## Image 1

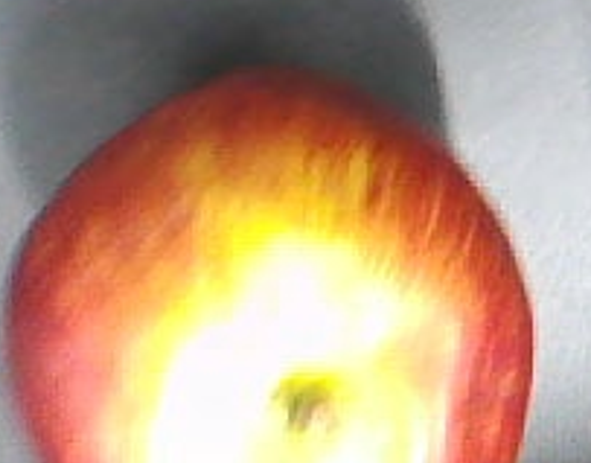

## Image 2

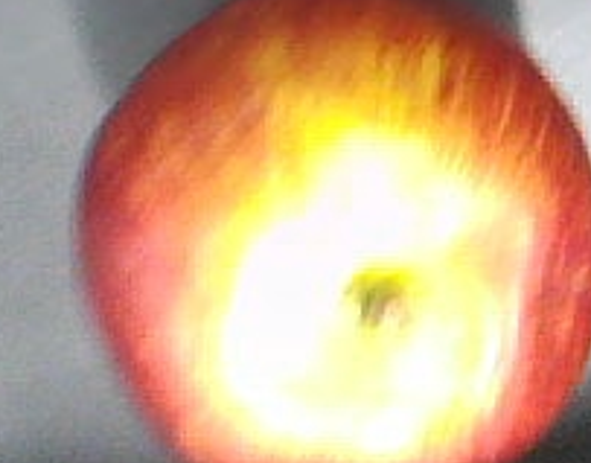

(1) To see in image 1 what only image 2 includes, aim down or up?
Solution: down
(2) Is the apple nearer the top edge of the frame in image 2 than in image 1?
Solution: yes
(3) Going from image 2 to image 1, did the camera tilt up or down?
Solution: up
